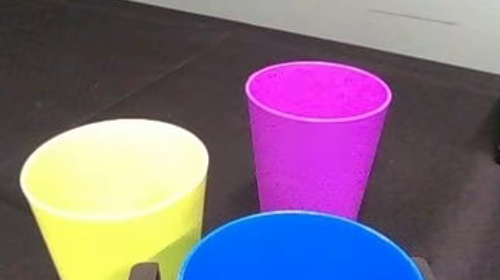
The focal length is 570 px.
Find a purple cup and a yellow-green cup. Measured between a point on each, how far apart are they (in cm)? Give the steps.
Purple cup: pixel (325, 164), depth ≈ 22.8 cm
Yellow-green cup: pixel (114, 188), depth ≈ 22.3 cm
Gap in the image plane ≈ 8.4 cm
Depth gap = 22.8 − 22.3 = 0.5 cm
Total distance = √(gap in the image plane² + depth gap²) = √(8.4² + 0.5²) = 8.4 cm
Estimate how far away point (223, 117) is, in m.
0.400
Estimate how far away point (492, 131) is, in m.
0.383
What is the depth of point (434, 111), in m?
0.409
